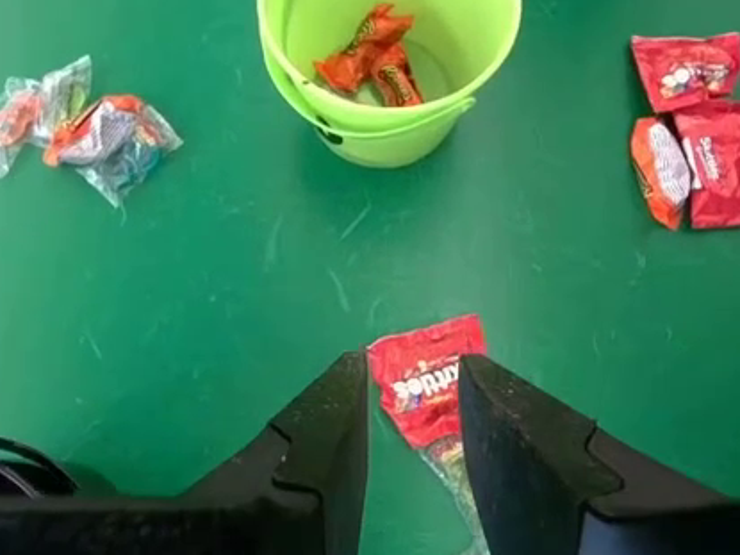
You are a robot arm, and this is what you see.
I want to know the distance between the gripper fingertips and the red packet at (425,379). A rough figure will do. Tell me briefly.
Roughly 275 mm.
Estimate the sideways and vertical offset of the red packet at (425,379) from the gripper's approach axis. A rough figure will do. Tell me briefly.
It's 29 mm to the right and 136 mm down.
